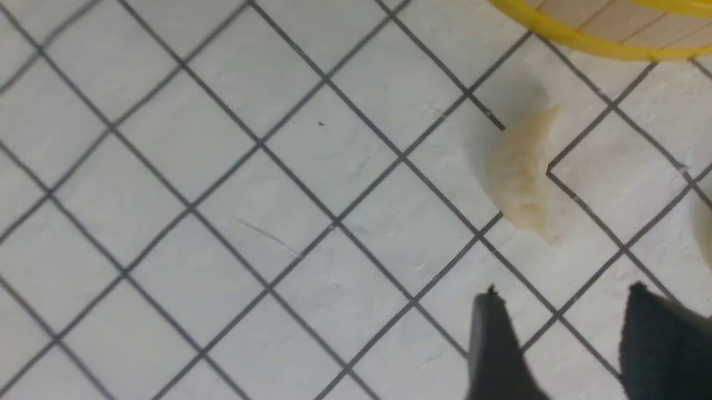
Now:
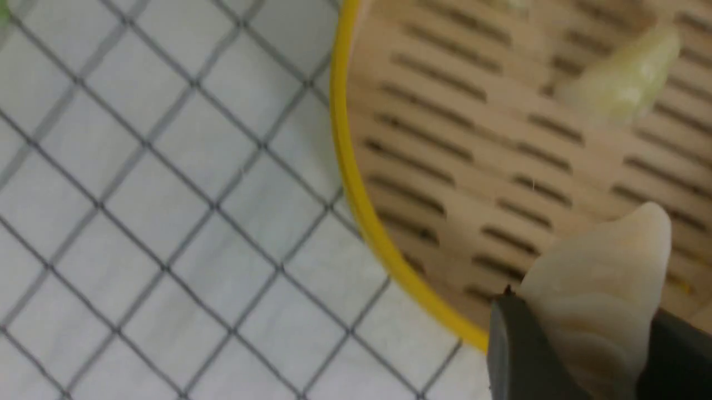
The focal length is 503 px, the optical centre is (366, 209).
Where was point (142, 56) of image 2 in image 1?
out of view
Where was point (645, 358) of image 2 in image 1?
on the gripper
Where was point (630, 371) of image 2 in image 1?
on the gripper
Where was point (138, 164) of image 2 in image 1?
out of view
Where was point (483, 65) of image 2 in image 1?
out of view
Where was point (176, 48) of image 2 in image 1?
out of view
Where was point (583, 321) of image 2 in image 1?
moved
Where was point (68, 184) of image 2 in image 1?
out of view
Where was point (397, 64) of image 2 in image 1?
out of view
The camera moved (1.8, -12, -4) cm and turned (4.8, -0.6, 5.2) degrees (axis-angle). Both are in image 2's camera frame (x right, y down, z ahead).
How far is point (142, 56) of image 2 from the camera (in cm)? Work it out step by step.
In image 1: out of view, so can't triangulate
Estimated depth ≈ 27.3 cm
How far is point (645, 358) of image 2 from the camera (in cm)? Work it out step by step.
In image 1: it moves with the camera, so can't triangulate
Estimated depth ≈ 8.8 cm
